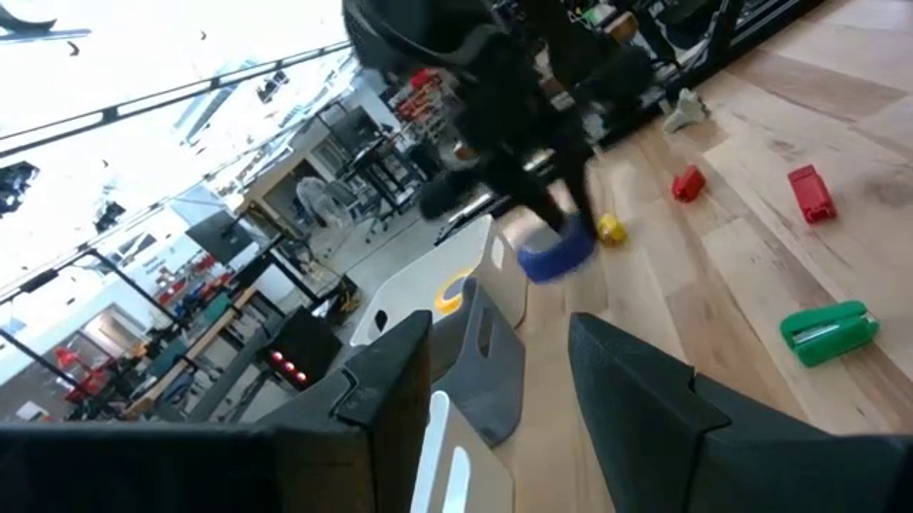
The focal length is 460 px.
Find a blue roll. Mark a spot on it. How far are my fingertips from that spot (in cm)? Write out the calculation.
Where the fingertips would meet: pixel (502, 341), depth ≈ 11.0 cm
Blue roll: pixel (547, 264), depth ≈ 31.9 cm
Forward = object depth - fingertip depth = 31.9 - 11.0 = 20.9 cm
Right of the fingertips ≈ 5.0 cm
Down from the fingertips ≈ -1.7 cm
Total distance = sqrt(forward^2 + right^2 + down^2) = sqrt(20.9^2 + 5.0^2 + (-1.7)^2) = 21.6 cm
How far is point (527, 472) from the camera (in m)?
0.323
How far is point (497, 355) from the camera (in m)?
0.386
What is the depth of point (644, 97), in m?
0.704
